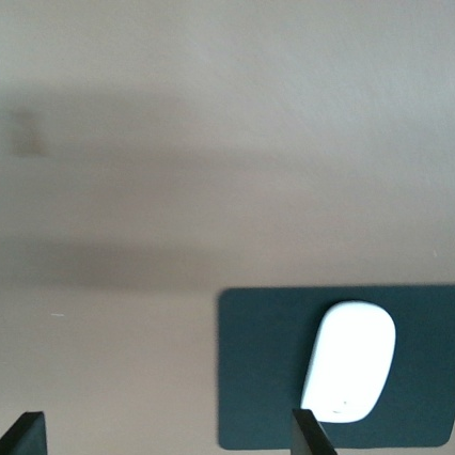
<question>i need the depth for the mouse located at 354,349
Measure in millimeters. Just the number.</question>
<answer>314</answer>
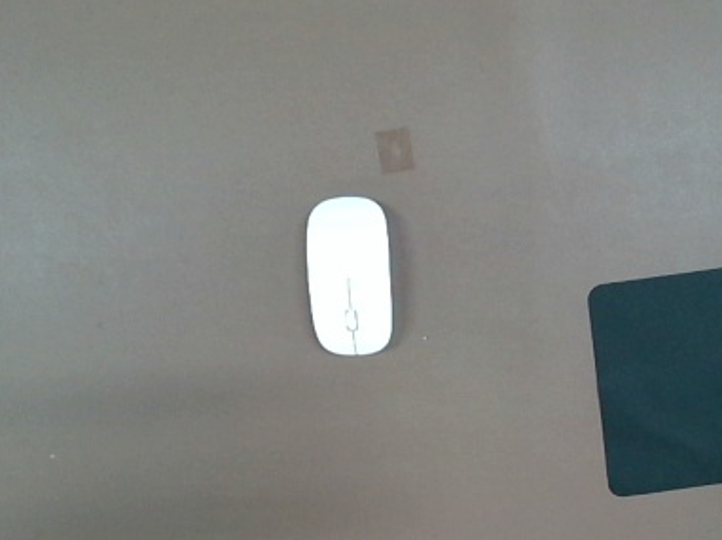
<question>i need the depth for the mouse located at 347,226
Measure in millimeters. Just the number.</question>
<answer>523</answer>
